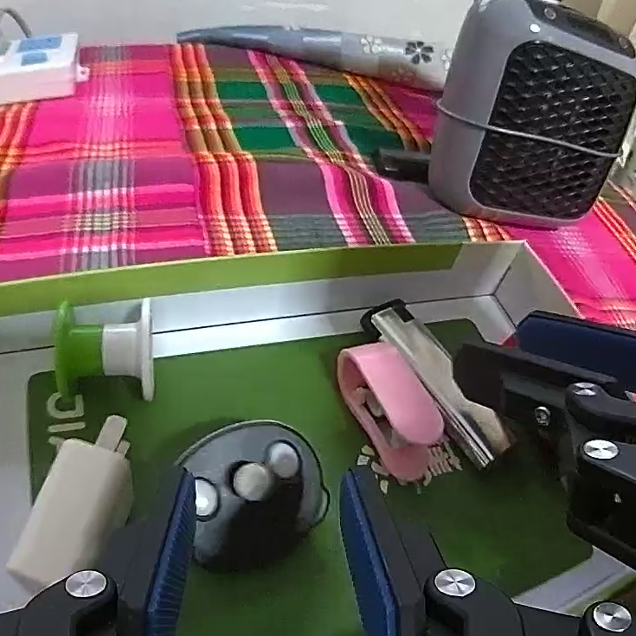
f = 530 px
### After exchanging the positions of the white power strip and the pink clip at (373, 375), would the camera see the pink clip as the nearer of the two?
No

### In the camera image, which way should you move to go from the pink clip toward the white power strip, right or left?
Left

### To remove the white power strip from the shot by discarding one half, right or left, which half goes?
Left

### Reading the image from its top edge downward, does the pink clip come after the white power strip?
Yes

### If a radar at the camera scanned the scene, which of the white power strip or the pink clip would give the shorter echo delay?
The pink clip

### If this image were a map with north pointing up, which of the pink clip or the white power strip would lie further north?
The white power strip

